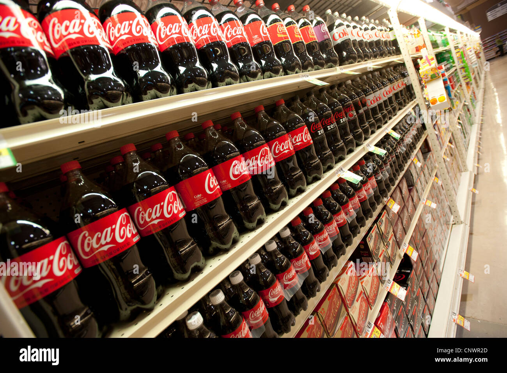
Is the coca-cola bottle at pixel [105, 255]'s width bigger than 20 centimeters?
no
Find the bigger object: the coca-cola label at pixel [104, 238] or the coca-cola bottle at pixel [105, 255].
the coca-cola bottle
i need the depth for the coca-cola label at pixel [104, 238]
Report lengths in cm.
approx. 52.4 centimeters
